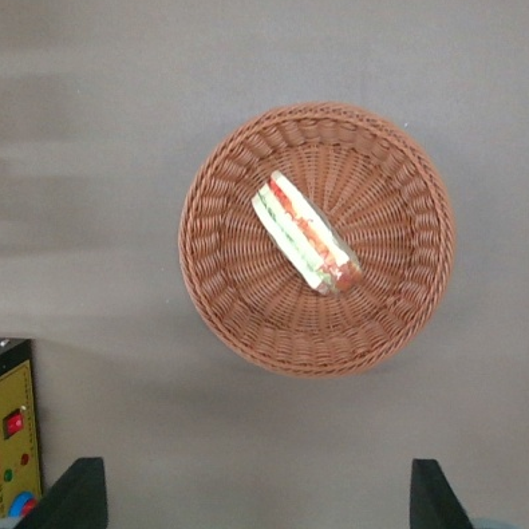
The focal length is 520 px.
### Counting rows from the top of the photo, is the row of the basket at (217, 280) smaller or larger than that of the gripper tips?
Smaller

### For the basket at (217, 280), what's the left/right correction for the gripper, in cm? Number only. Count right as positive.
-8.0

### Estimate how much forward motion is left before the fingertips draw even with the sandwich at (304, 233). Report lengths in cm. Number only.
35.7

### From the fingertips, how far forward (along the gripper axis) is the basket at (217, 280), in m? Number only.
0.437

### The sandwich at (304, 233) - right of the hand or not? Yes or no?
Yes

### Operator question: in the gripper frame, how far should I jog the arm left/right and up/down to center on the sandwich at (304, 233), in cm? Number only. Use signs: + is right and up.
1.8, 5.9

